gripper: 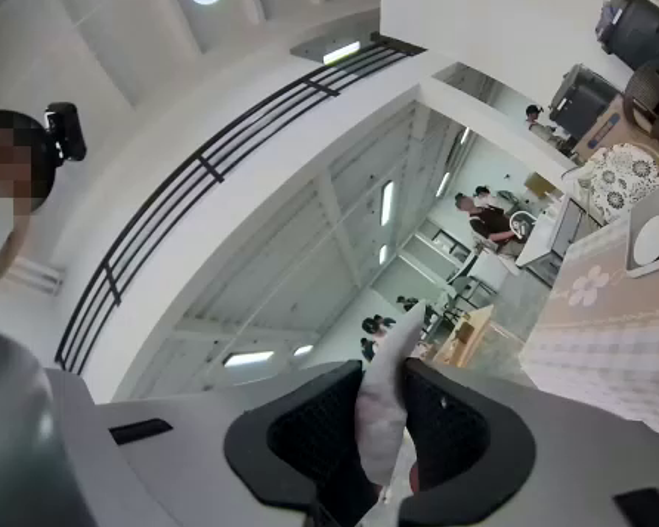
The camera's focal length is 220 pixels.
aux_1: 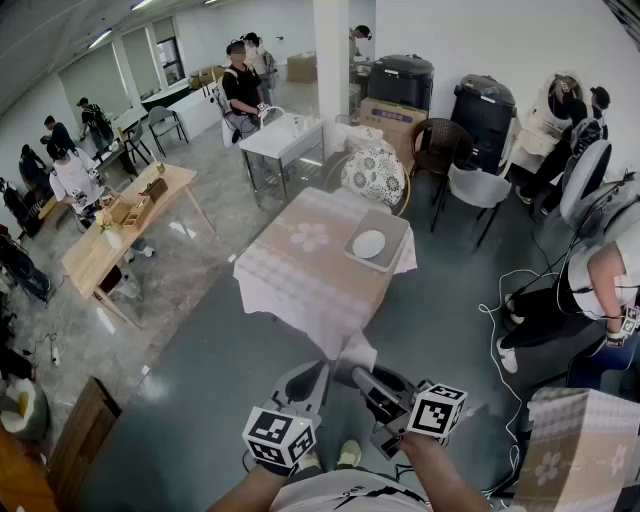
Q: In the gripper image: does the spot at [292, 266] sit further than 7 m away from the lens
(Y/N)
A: N
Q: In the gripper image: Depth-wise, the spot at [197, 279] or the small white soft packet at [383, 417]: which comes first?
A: The small white soft packet at [383, 417] sits closer.
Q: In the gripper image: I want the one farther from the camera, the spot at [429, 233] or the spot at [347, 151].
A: The spot at [429, 233], by depth.
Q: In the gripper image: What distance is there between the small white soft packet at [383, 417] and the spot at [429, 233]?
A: Approximately 4.64 m.
